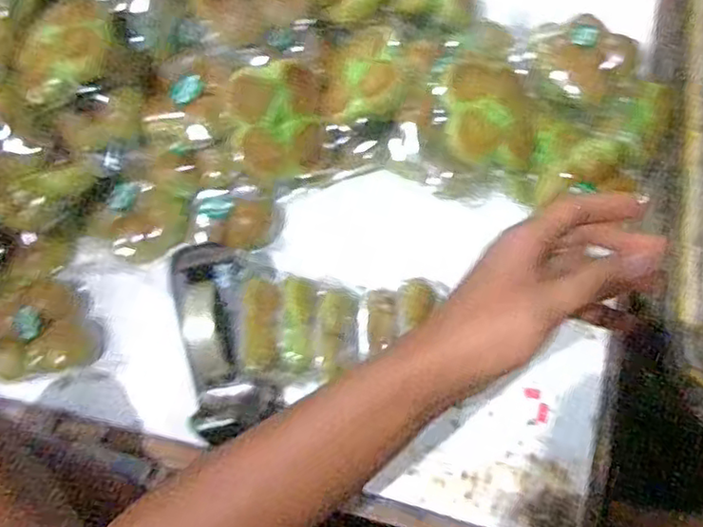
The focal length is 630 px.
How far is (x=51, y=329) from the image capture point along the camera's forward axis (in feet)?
2.39

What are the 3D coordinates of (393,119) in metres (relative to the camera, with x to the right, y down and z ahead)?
(0.050, -0.162, 0.695)

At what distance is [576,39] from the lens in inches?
27.38

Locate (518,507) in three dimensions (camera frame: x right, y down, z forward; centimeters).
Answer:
(17.5, 25.2, 64.3)

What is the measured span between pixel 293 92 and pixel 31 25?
28.8cm

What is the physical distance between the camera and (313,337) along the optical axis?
635 mm

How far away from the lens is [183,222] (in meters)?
0.76

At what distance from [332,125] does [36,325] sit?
38.5 cm

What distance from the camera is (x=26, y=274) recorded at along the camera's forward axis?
2.472 ft

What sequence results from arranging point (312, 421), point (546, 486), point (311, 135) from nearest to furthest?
point (312, 421) → point (546, 486) → point (311, 135)

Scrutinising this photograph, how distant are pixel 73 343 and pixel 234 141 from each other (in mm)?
284

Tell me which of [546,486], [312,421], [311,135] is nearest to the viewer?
[312,421]

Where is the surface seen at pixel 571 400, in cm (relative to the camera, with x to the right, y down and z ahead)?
(24.4, 15.0, 67.1)

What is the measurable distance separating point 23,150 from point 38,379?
25.0 centimetres

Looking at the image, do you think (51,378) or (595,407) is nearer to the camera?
(595,407)

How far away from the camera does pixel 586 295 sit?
30.7cm

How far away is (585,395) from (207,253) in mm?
437

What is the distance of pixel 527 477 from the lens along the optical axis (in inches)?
25.70

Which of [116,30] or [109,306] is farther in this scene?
[109,306]

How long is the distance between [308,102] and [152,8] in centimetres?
24.7

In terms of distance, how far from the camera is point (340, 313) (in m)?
0.64

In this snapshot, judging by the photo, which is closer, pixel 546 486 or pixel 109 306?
pixel 546 486

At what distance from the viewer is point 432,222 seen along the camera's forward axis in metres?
0.77
